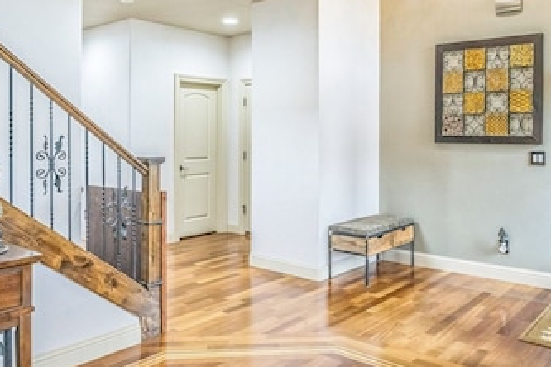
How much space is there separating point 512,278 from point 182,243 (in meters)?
3.73

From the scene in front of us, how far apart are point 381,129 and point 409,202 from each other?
82 centimetres

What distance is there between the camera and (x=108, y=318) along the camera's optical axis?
3320 mm

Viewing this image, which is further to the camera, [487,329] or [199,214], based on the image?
[199,214]

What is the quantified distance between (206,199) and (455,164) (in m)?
3.40

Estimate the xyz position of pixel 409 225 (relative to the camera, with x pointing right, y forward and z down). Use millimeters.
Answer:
(1346, 5204, 414)

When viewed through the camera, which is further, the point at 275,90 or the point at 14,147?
the point at 275,90

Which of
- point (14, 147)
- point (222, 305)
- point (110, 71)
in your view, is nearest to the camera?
point (14, 147)

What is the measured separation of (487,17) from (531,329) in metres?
2.76

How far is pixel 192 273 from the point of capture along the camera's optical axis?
5.12 metres

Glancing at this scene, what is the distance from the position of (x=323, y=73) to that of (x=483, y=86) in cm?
149

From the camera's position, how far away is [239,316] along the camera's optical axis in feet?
12.8

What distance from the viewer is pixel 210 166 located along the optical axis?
7.08 m

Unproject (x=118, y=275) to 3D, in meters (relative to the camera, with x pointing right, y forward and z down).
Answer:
(-1.00, 3.31, 0.58)

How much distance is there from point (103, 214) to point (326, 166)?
80.5 inches

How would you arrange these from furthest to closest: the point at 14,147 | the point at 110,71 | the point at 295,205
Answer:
the point at 110,71, the point at 295,205, the point at 14,147

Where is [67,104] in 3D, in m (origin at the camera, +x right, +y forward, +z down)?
(-1.23, 3.00, -0.47)

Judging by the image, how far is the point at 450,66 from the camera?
16.1 ft

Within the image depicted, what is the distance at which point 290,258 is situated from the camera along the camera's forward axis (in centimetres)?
504

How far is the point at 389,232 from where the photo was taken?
4.91 metres

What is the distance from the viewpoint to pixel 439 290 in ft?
15.0

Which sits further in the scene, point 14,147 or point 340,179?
point 340,179

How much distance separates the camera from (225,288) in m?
4.62
